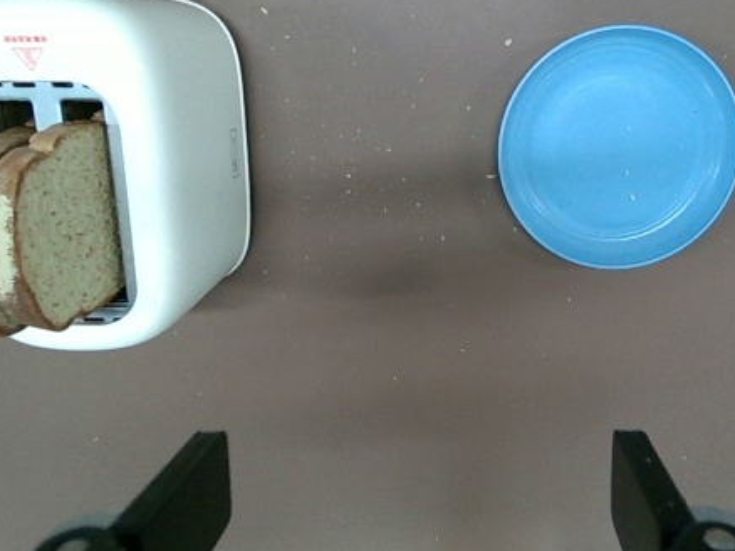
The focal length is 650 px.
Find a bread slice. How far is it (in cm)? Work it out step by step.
Position in the image: (52, 251)
Endpoints: (38, 133), (63, 328)
Size in pixels = sqrt((63 - 38)**2 + (328 - 133)**2) = 197 px
Physical size ~ 10.8 cm
Depth = focal length * physical size / size in pixels = 650 * 10.8 / 197 = 35.6 cm
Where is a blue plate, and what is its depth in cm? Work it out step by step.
Position in the image: (620, 133)
Endpoints: (620, 26), (620, 267)
Size in pixels = 267 - 26 = 241 px
Physical size ~ 19.9 cm
Depth = focal length * physical size / size in pixels = 650 * 19.9 / 241 = 53.7 cm
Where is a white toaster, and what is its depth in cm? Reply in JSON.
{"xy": [146, 57], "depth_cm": 38.2}
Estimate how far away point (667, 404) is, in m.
0.61
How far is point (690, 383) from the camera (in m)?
0.60
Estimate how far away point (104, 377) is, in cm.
59.3
